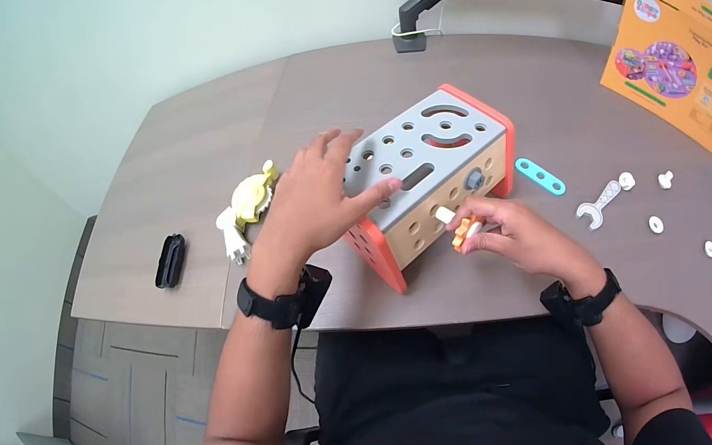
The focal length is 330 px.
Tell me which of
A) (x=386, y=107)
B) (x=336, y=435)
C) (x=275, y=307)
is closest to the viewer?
(x=275, y=307)

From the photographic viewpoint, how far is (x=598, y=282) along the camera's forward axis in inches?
10.67

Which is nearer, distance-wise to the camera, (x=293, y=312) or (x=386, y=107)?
(x=293, y=312)

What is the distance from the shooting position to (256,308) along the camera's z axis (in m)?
0.299

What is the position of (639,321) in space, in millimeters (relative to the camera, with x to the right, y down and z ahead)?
(306, 103, 247)

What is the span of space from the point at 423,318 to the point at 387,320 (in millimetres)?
52

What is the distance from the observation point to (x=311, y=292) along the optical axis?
35.4 centimetres

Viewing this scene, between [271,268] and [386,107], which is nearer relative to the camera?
[271,268]

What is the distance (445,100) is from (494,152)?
0.335 feet

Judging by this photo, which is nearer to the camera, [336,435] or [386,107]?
[336,435]

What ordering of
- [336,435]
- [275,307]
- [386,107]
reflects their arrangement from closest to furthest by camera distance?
[275,307] → [336,435] → [386,107]

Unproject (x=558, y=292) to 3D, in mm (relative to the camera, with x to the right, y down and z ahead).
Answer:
(244, 82, 338)

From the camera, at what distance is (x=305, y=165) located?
13.74 inches

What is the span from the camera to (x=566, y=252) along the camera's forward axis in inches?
11.24

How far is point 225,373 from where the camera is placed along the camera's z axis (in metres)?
0.296

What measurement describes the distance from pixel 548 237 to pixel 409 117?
9.60 inches

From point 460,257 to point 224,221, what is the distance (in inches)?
16.16

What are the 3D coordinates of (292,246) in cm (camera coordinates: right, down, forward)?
(-6.0, 2.2, 30.9)

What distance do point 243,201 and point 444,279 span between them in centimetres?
37.7

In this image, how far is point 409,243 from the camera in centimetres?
40.2

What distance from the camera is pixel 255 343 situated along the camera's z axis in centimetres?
29.9

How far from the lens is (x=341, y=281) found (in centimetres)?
50.2

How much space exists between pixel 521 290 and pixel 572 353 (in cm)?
15.8
